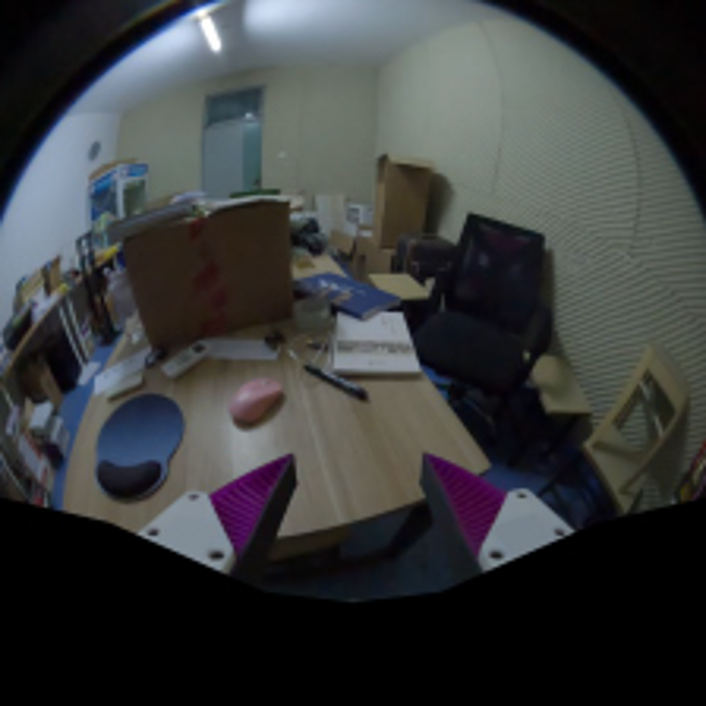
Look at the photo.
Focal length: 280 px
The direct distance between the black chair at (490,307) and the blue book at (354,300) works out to 0.88 metres.
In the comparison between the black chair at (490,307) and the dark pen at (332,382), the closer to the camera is the dark pen.
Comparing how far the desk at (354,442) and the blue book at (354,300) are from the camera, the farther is the blue book.
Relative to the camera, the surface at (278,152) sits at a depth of 2.90 metres.
